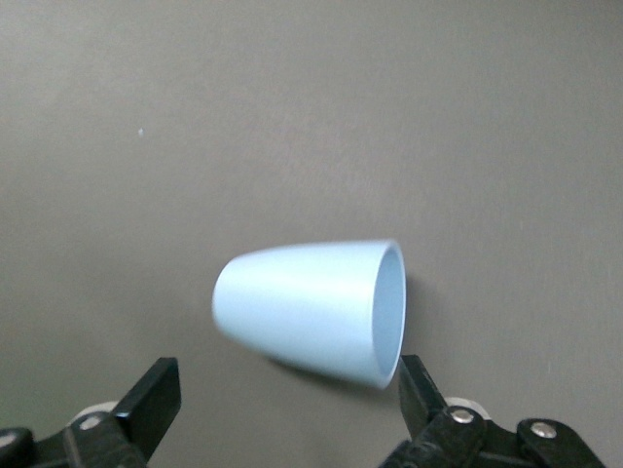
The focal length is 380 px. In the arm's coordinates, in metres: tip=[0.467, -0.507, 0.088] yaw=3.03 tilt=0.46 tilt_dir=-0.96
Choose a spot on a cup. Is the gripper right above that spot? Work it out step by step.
Cup: at (318, 307)
Where the gripper would land: (326, 369)
Offset right in the picture ≈ 0.001 m
Offset up in the picture ≈ 0.034 m
Picture right, in the arm's axes = (cos(yaw), sin(yaw)) = (cos(3.03), sin(3.03)) = (-0.994, 0.111)
Picture up, in the arm's axes = (-sin(yaw), cos(yaw)) = (-0.111, -0.994)
Move = offset right · picture right + offset up · picture up = 0.001 · (-0.994, 0.111) + 0.034 · (-0.111, -0.994) = (-0.005, -0.034) m
Target = tip + move = (0.467, -0.507) + (-0.005, -0.034) = (0.462, -0.541) m
Distance to move = √((-0.005)² + (-0.034)²) = 0.034 m
Lined up (within 0.02 m)? 0.034 ≥ 0.02, so no
